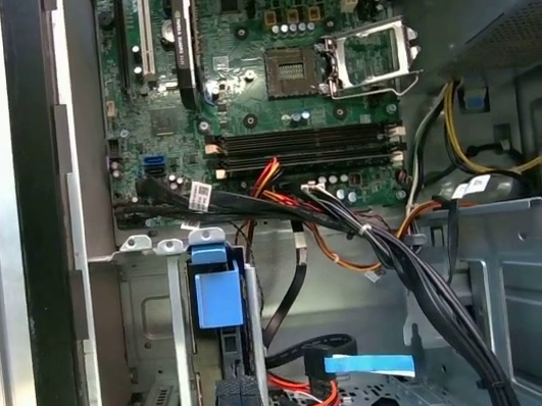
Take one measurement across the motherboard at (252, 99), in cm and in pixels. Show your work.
Real size ≈ 23.2 cm
Edges: (104, 109), (390, 90)
Size in the image = sqrt((390 - 104)^2 + (109 - 90)^2) = 287 px
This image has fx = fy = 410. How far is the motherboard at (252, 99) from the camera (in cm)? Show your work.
Depth = focal length * real size / size in the image = 410 * 23.2 / 287 = 33.1 cm
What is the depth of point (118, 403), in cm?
28.7
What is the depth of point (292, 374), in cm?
35.0
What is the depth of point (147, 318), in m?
0.348
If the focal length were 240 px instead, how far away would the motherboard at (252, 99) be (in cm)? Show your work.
Depth = focal length * real size / size in the image = 240 * 23.2 / 287 = 19.4 cm
